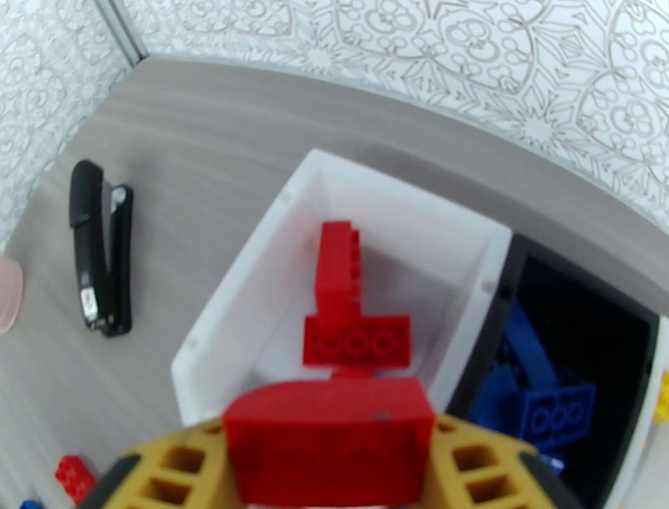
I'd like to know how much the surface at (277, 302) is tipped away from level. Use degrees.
89
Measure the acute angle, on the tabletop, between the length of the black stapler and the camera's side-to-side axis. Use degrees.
75
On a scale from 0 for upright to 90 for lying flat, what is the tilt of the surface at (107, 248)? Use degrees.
11
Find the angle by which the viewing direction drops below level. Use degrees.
66
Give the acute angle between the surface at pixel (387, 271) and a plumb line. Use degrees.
87
